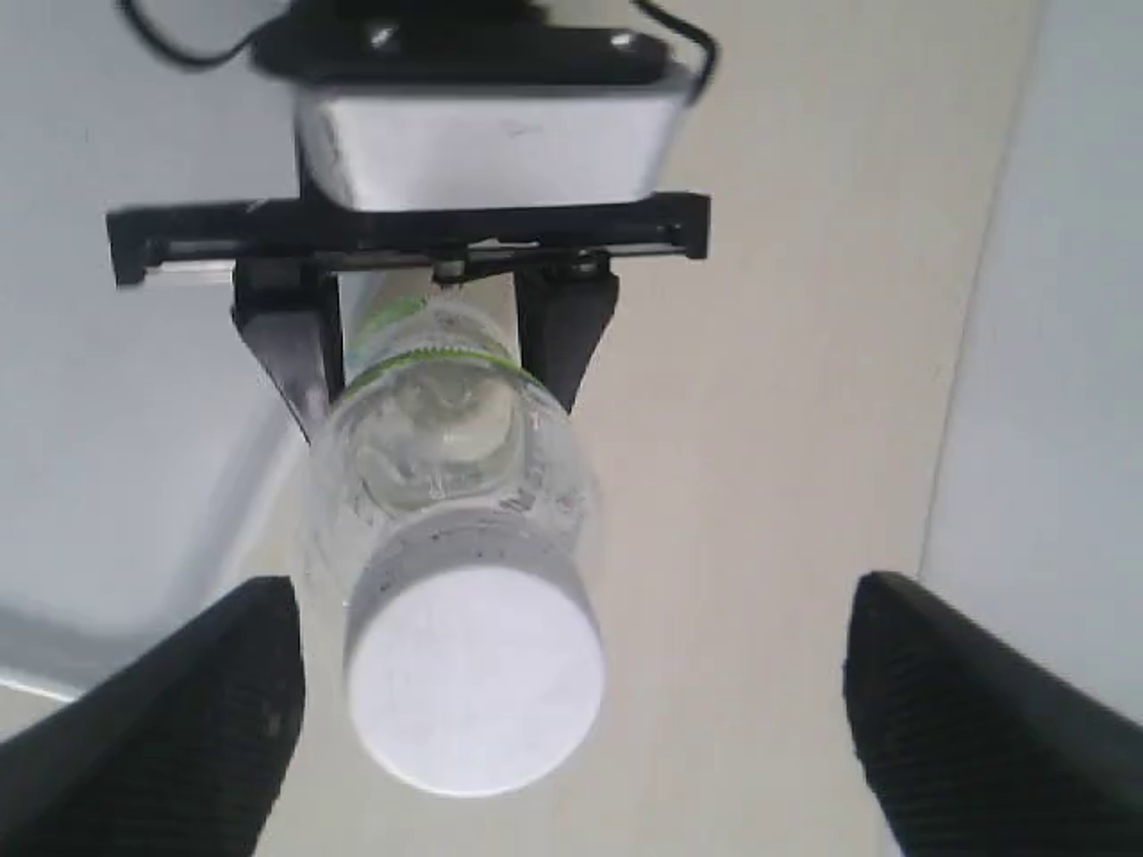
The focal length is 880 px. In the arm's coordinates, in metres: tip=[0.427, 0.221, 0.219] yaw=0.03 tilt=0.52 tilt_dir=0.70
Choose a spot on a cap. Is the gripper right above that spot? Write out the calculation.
Cap: pixel (474, 679)
Where the gripper would land: (535, 608)
Offset right in the picture ~ -0.008 m
Offset up in the picture ~ -0.011 m
Picture right, in the arm's axes = (cos(yaw), sin(yaw)) = (cos(0.03), sin(0.03)) = (1.000, 0.030)
Picture up, in the arm's axes = (-sin(yaw), cos(yaw)) = (-0.030, 1.000)
Move = offset right * picture right + offset up * picture up = -0.008 * (1.000, 0.030) + (-0.011) * (-0.030, 1.000) = (-0.008, -0.011) m
New position = tip + move = (0.427, 0.221) + (-0.008, -0.011) = (0.419, 0.210) m
Length of the move = sqrt((-0.008)**2 + (-0.011)**2) = 0.014 m
Lined up (within 0.02 m)? 0.014 < 0.02, so yes
